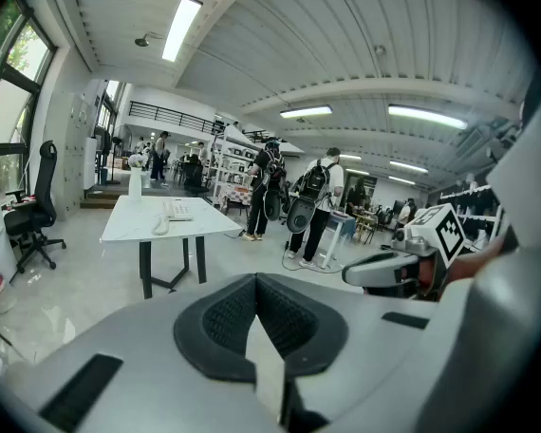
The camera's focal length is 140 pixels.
- Estimate the distance between the camera and point (349, 123). Roughly is fine. Reply in plain English.
- Seen from the camera, point (349, 123) lies at a depth of 10 ft.
- Estimate the distance between the camera and point (170, 248). Roughly is fine. Reply in plain English.
- Seen from the camera, point (170, 248) lies at a depth of 5 ft.
- Estimate the distance between the camera and point (147, 289). Roughly is fine. Reply in plain English.
- Seen from the camera, point (147, 289) lies at a depth of 2 ft.
- Estimate the distance between the camera and point (146, 274). Roughly is fine. Reply in plain English.
- Seen from the camera, point (146, 274) lies at a depth of 2 ft.
- Estimate the distance between the camera and point (260, 84). Roughly is fine. Reply in plain English.
- Seen from the camera, point (260, 84) lies at a depth of 7 ft.
- Estimate the distance between the camera and point (331, 284). Roughly is fine. Reply in plain English.
- Seen from the camera, point (331, 284) lies at a depth of 6 ft.
- Can you estimate how far point (317, 249) is from point (331, 284)? Roughly is fine. Reply in plain English.
- Measured point to point, point (331, 284) and point (317, 249) are 3 ft apart.
